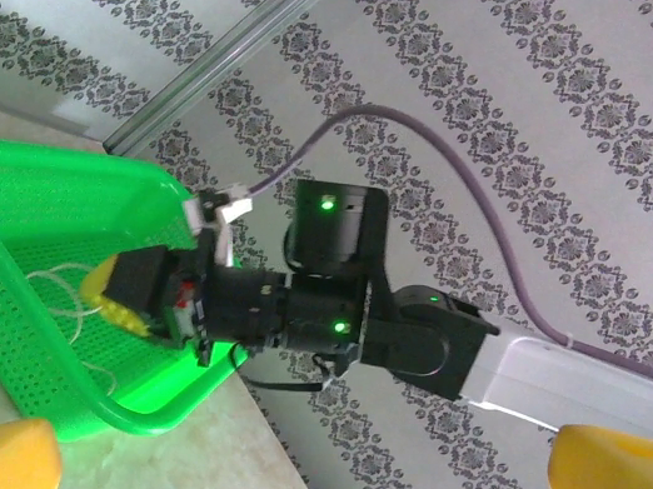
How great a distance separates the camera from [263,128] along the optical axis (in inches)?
30.79

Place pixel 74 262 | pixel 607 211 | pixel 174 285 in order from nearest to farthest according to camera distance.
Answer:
pixel 174 285 → pixel 74 262 → pixel 607 211

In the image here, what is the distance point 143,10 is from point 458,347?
0.581m

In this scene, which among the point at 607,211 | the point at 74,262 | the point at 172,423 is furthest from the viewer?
the point at 607,211

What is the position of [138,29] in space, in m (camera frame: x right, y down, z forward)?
(-0.252, -0.287, 0.654)

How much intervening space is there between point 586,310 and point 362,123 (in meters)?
0.405

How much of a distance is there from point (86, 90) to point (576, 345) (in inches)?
26.88

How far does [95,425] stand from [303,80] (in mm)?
587

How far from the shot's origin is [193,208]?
389 mm

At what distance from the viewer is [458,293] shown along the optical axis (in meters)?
0.705

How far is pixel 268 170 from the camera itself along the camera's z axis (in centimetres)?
77.9

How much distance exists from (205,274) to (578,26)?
62.5cm

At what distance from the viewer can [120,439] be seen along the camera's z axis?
430mm

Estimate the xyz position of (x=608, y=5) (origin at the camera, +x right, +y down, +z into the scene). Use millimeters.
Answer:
(366, -310, 670)

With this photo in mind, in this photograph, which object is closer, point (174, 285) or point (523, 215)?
point (174, 285)

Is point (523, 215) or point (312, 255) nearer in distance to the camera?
point (312, 255)

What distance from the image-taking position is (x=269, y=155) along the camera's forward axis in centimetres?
77.9

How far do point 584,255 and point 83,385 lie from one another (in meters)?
0.622

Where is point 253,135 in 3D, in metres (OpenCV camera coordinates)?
(-0.117, -0.172, 0.786)

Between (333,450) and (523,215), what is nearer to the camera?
(523,215)

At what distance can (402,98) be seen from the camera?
28.83 inches

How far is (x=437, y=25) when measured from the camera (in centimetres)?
72.2

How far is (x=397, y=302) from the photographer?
334mm
